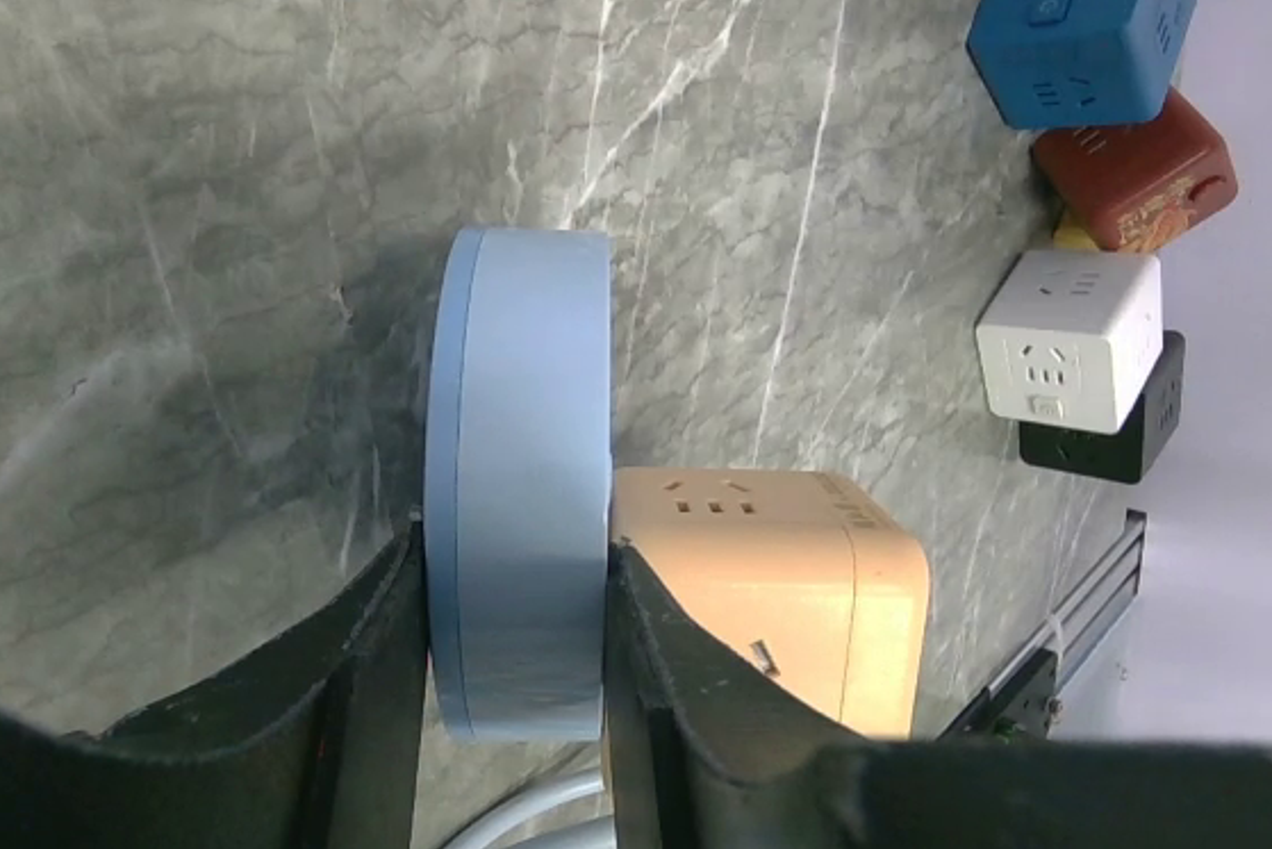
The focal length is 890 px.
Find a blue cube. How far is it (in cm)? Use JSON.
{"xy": [1086, 10], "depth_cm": 32.7}
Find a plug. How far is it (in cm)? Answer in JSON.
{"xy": [786, 563], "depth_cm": 15.8}
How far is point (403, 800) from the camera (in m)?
0.123
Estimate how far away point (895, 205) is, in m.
0.345
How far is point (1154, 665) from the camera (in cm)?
72.4
